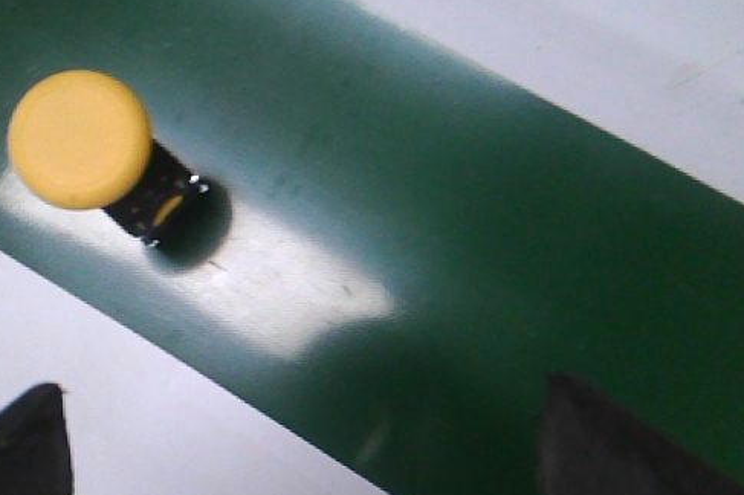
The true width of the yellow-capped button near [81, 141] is 3 centimetres.
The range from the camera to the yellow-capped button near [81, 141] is 17 centimetres.
